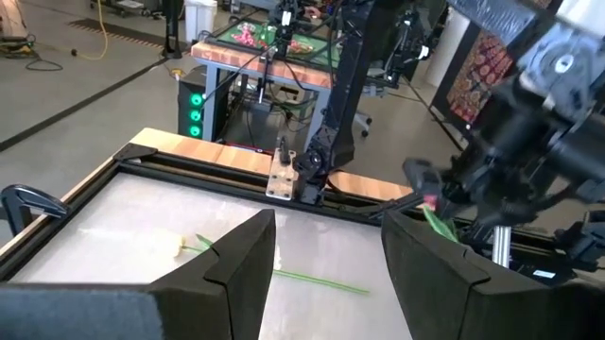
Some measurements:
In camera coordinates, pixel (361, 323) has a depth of 43.0 cm.
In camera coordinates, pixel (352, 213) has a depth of 61.0 cm.
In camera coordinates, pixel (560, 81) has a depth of 28.5 cm.
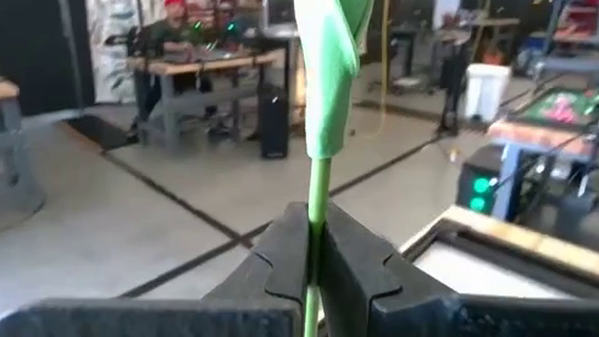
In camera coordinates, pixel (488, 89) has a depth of 455.7 cm.
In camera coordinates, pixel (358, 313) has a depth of 6.9 cm.
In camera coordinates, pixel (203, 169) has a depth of 339.7 cm.
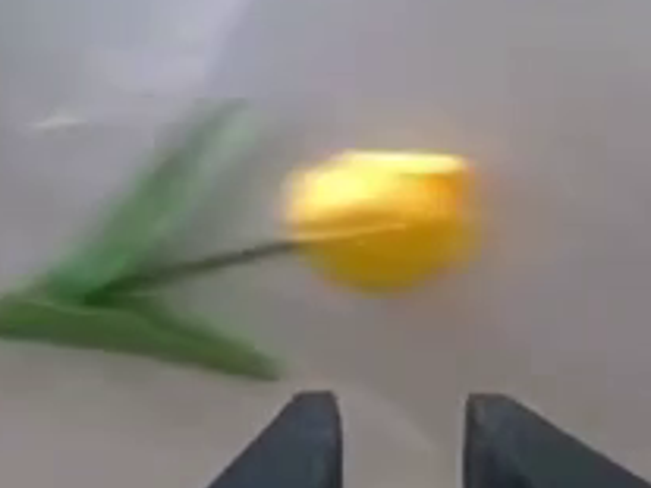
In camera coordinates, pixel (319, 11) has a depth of 28.6 cm.
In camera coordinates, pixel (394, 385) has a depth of 27.9 cm.
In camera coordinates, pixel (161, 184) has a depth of 29.7 cm.
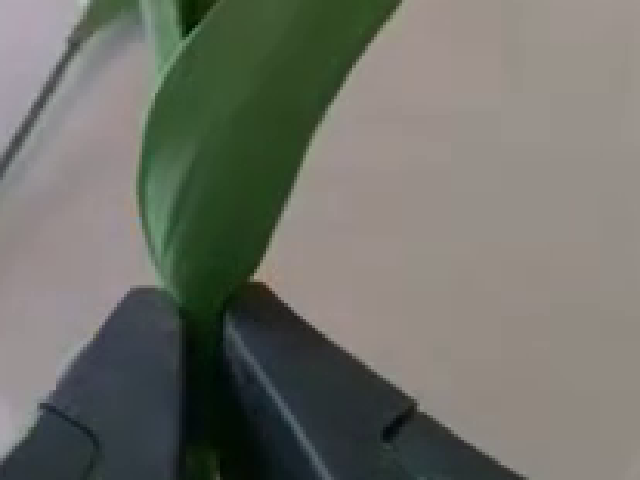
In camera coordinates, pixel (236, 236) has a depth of 10.6 cm.
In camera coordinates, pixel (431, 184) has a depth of 31.8 cm.
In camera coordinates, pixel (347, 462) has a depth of 6.9 cm.
